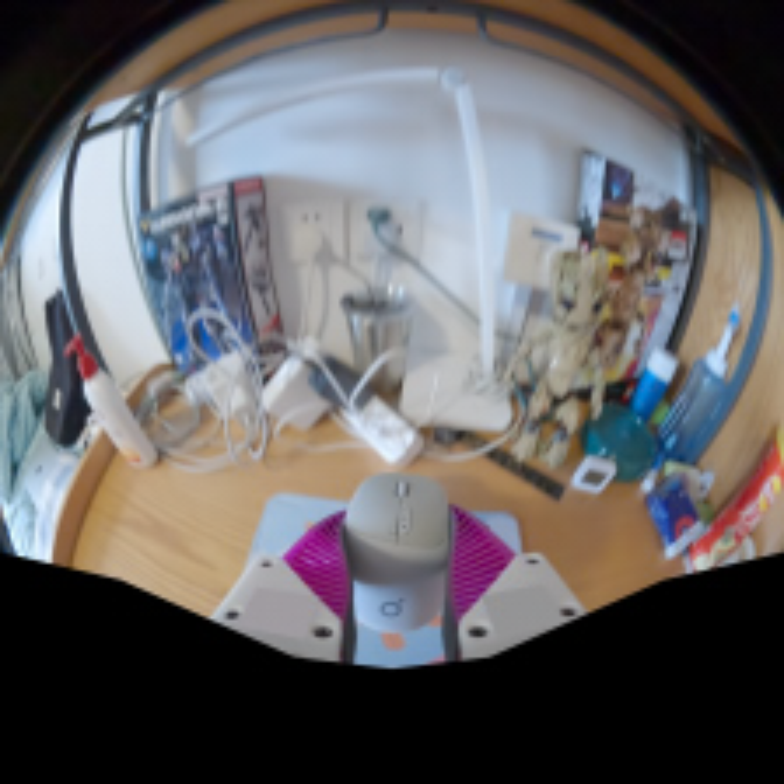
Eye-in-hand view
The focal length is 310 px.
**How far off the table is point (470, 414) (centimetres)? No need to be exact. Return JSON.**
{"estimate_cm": 2}

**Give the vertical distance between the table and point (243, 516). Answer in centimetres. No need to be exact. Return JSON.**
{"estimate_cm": 0}

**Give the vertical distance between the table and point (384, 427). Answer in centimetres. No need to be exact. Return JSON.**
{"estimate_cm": 4}

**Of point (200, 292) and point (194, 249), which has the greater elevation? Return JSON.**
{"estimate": "point (194, 249)"}

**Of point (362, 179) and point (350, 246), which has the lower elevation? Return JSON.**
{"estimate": "point (350, 246)"}

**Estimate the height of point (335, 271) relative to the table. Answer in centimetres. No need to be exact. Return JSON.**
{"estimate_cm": 15}

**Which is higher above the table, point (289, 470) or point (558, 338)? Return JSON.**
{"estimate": "point (558, 338)"}

